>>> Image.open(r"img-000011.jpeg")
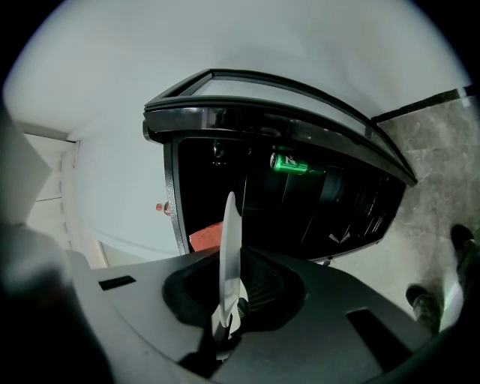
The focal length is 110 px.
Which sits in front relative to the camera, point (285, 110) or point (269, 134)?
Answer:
point (285, 110)
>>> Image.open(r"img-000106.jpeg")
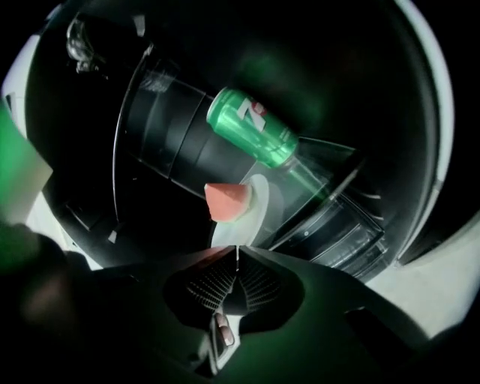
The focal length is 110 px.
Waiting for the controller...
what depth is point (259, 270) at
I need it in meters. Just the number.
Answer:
0.076
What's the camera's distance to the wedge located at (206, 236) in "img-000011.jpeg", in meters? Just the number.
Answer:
0.149
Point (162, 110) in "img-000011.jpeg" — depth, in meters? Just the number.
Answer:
0.125
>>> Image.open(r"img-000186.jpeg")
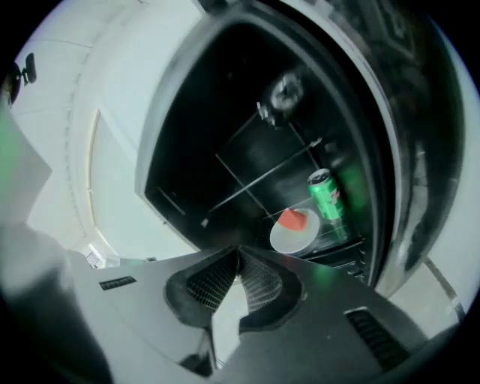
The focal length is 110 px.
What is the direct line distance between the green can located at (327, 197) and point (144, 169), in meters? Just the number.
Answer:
0.368
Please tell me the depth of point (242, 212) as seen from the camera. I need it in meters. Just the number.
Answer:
0.413
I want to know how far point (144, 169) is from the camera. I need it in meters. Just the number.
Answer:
0.163
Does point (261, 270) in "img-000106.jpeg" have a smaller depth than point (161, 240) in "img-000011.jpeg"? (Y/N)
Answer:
Y
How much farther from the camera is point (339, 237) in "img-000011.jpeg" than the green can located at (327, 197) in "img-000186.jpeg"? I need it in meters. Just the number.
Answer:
0.165
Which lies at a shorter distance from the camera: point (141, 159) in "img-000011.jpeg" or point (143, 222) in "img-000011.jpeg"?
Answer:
point (141, 159) in "img-000011.jpeg"
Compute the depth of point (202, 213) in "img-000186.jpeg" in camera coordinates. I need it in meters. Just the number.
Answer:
0.299
